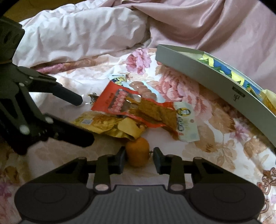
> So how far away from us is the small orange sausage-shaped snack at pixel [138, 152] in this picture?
Along the camera's viewing axis, the small orange sausage-shaped snack at pixel [138, 152] is 13.5 cm out.
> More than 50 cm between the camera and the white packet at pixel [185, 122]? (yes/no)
no
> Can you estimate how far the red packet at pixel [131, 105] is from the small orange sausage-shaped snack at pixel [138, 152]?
The actual distance between the small orange sausage-shaped snack at pixel [138, 152] and the red packet at pixel [131, 105] is close to 7.7 cm.
